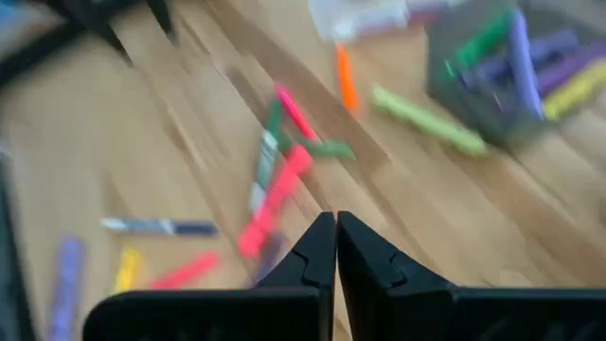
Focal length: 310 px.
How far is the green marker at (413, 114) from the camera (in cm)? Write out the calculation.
True span ~ 12.7 cm
Edge pixels: (372, 94), (487, 151)
Span in pixels = sqrt((487 - 372)**2 + (151 - 94)**2) = 128 px
Distance = focal length * true span / span in pixels = 310 * 12.7 / 128 = 30.8 cm
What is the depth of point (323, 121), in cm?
34.8
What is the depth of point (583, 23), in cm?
32.6
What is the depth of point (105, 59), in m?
0.466
